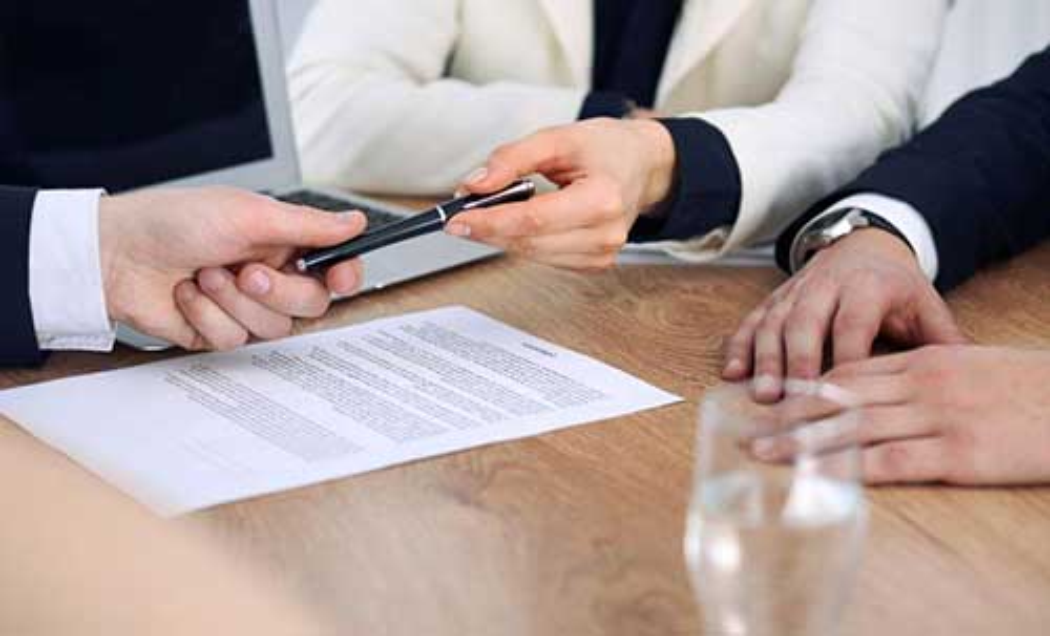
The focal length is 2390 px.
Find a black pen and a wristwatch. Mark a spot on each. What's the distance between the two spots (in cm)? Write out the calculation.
Black pen: at (414, 225), depth ≈ 127.3 cm
Wristwatch: at (836, 231), depth ≈ 138.4 cm
Gap in the image plane ≈ 23.9 cm
Depth gap = 138.4 - 127.3 = 11.1 cm
Distance = sqrt(gap in the image plane^2 + depth gap^2) = sqrt(23.9^2 + 11.1^2) = 26.4 cm
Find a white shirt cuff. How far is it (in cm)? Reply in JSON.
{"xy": [68, 273], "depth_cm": 127.9}
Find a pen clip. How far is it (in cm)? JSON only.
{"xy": [502, 196], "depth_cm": 130.4}
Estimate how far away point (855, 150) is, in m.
1.576
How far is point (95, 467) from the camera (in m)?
1.160
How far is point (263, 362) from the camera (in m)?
1.288
